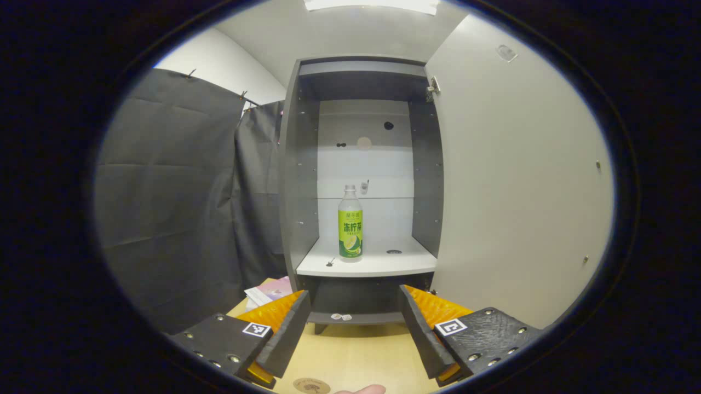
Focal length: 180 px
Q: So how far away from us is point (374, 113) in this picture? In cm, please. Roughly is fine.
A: 68
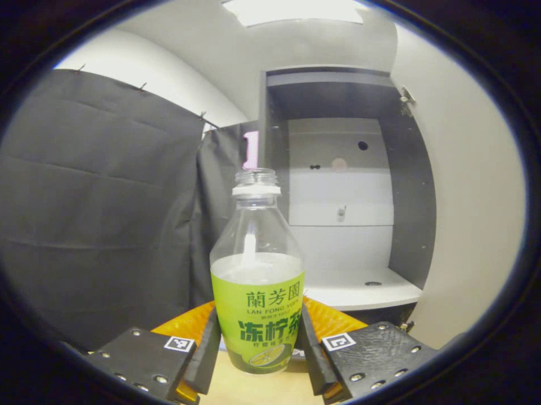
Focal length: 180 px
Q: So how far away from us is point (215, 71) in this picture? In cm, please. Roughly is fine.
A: 198
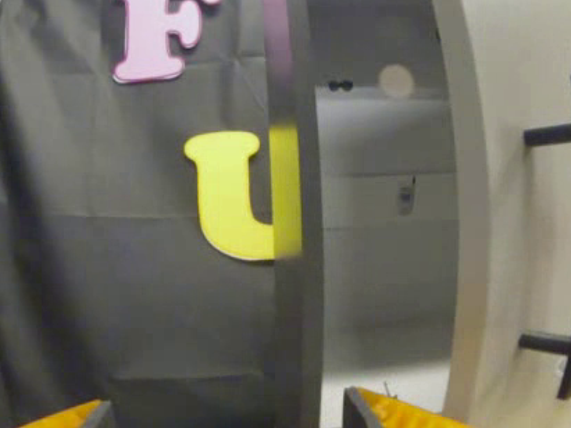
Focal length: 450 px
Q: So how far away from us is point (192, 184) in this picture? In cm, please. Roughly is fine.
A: 101
